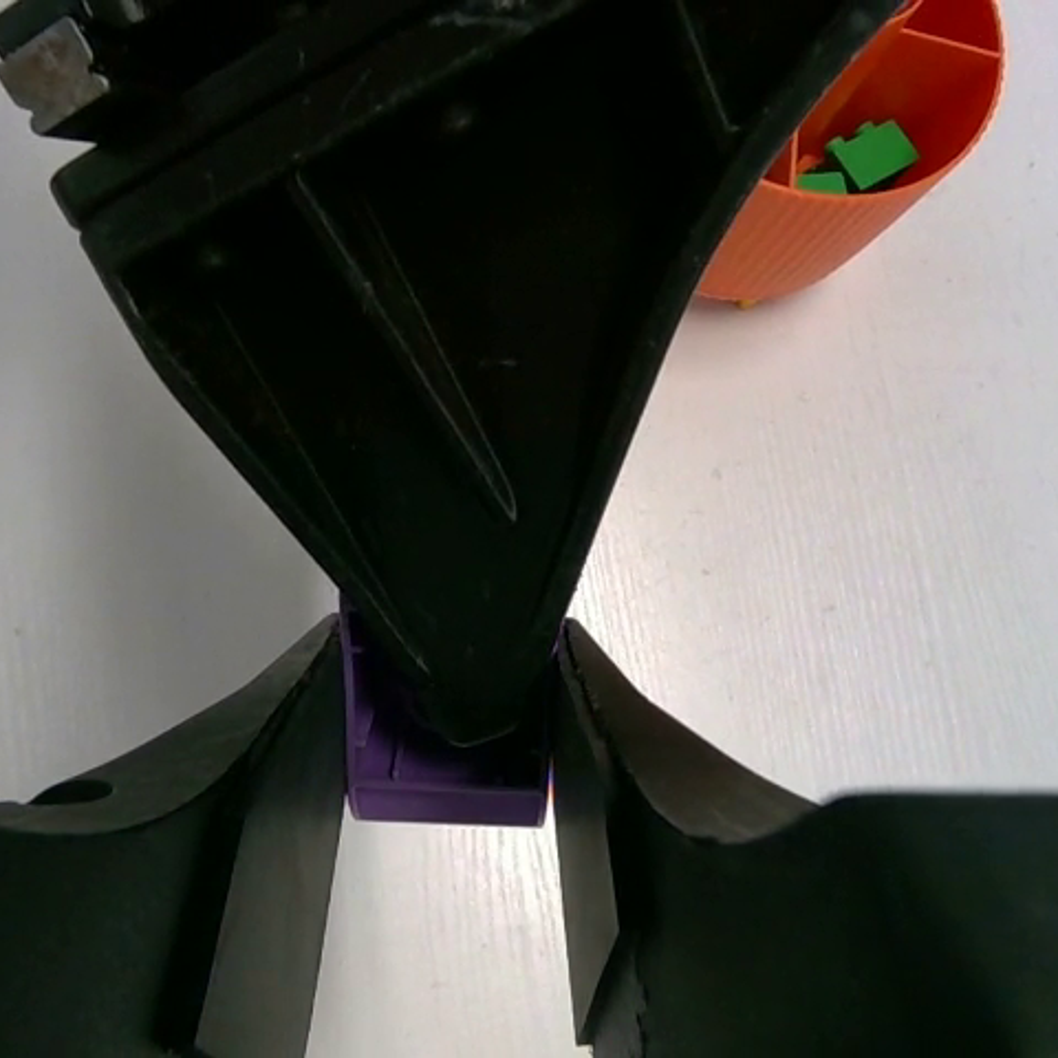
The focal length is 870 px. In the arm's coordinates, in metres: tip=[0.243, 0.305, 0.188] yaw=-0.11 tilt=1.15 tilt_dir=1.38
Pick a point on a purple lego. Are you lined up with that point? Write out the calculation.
Purple lego: at (408, 776)
Going straight down, the gripper lands at: (390, 704)
Offset right in the image ≈ -0.007 m, ignoring height (the point only appears right of the landing spot because of the viewpoint)
Offset up in the image ≈ -0.023 m
Image right, in the arm's axes = (cos(yaw), sin(yaw)) = (cos(-0.11), sin(-0.11)) = (0.994, -0.110)
Image up, in the arm's axes = (-sin(yaw), cos(yaw)) = (0.110, 0.994)
Move = offset right × image right + offset up × image up = -0.007 × (0.994, -0.110) + (-0.023) × (0.110, 0.994) = (-0.009, -0.022) m
New position = tip + move = (0.243, 0.305) + (-0.009, -0.022) = (0.234, 0.283) m
Distance to move = √((-0.009)² + (-0.022)²) = 0.024 m
Lined up (within 0.02 m)? 0.024 ≥ 0.02, so no
